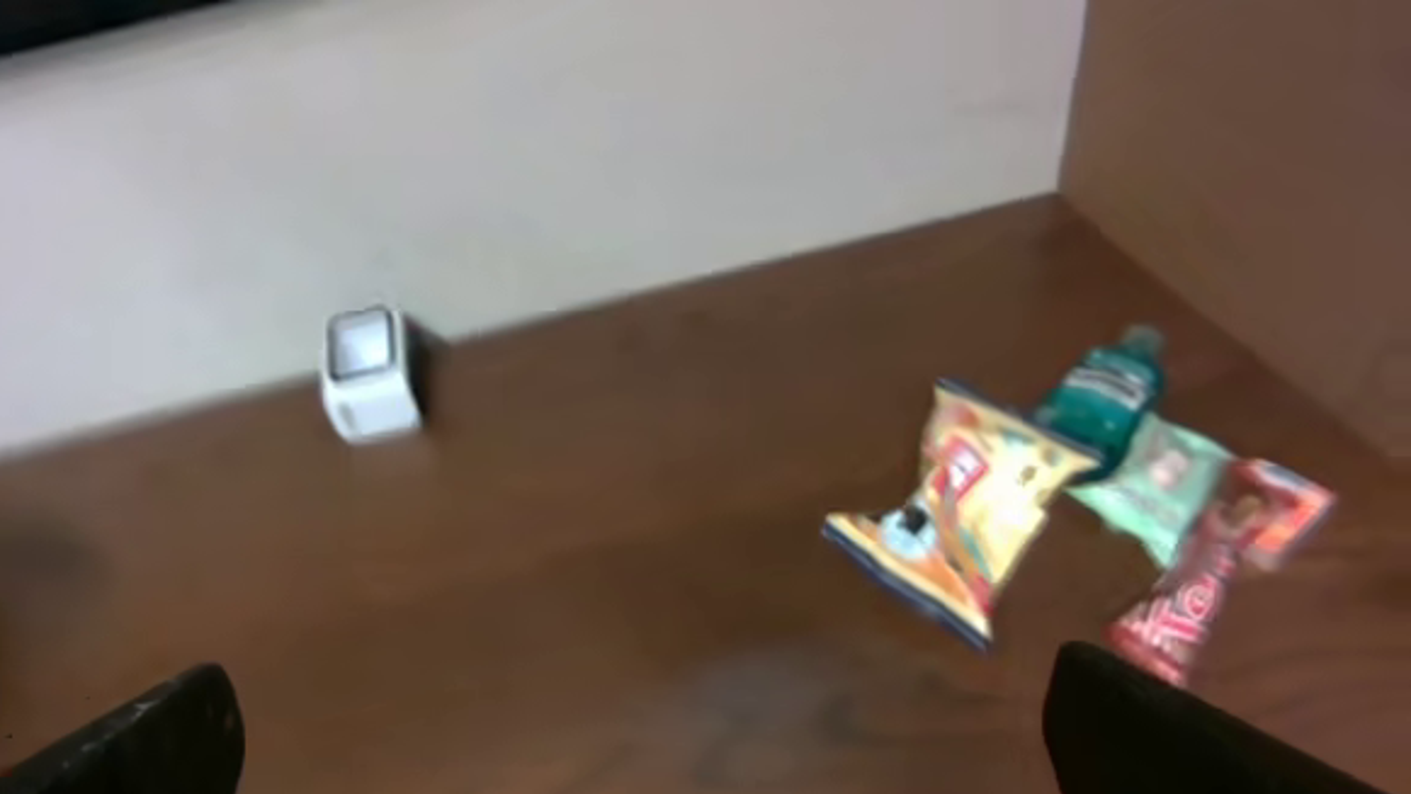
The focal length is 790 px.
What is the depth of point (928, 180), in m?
0.90
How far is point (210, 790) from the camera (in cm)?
8.7
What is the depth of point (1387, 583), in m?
0.54
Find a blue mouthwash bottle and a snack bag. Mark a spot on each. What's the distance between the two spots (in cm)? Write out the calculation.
Blue mouthwash bottle: pixel (1096, 409), depth ~ 66.2 cm
Snack bag: pixel (938, 549), depth ~ 55.1 cm
Offset across the image ~ 20.6 cm
Depth offset = 66.2 - 55.1 = 11.1 cm
Total distance = sqrt(offset across the image**2 + depth offset**2) = sqrt(20.6**2 + 11.1**2) = 23.4 cm
